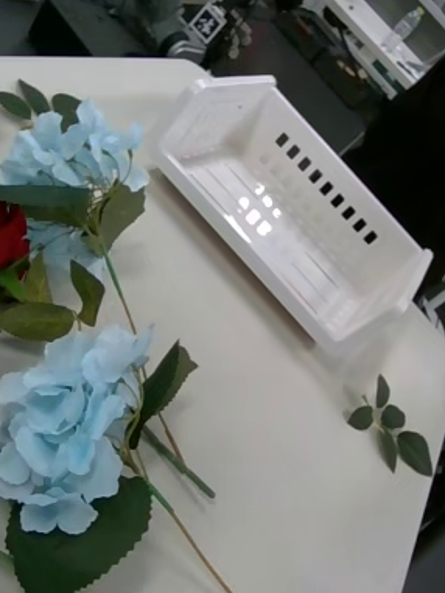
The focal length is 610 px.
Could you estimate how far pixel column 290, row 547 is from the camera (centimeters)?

approx. 52 centimeters

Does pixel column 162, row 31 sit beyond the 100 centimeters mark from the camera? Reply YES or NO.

YES

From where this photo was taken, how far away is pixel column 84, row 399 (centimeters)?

approx. 39 centimeters

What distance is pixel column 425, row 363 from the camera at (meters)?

approx. 0.95 meters

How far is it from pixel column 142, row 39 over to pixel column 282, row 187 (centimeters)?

approx. 182 centimeters

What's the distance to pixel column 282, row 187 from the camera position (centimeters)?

approx. 96 centimeters

